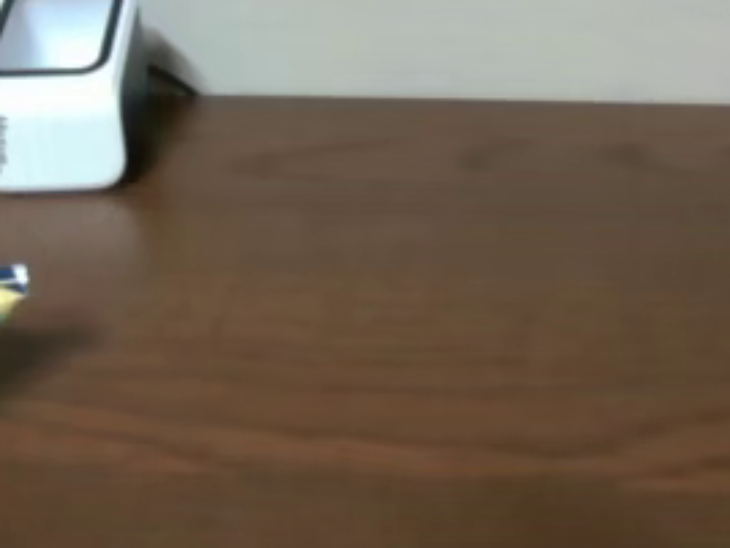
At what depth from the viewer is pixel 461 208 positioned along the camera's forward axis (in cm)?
47.4

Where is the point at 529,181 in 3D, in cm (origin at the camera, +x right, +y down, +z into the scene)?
(9.4, -5.3, 49.7)

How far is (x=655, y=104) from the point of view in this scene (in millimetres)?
579

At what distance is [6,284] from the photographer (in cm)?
34.0

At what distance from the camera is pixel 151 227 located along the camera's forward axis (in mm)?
470

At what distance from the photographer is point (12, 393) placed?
36.9 centimetres

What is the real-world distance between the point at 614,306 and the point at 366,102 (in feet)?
0.87

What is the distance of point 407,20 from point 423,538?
1.245 ft

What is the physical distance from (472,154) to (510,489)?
26.3cm

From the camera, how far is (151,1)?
590 millimetres

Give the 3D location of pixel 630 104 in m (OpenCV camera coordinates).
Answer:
(0.179, -0.113, 0.580)

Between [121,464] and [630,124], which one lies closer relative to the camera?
[121,464]

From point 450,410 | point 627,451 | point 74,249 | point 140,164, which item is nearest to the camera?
point 627,451

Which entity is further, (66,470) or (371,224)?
(371,224)

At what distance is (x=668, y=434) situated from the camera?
0.33m

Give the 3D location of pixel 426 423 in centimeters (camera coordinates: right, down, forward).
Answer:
(2.4, 5.7, 34.1)

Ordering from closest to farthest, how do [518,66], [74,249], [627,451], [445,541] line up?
[445,541], [627,451], [74,249], [518,66]

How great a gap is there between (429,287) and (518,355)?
6.2 centimetres

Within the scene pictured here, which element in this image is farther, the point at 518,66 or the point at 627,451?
the point at 518,66

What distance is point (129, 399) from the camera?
362mm

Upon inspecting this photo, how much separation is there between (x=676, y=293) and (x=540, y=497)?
14.5cm

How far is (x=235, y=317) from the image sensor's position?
0.40 m
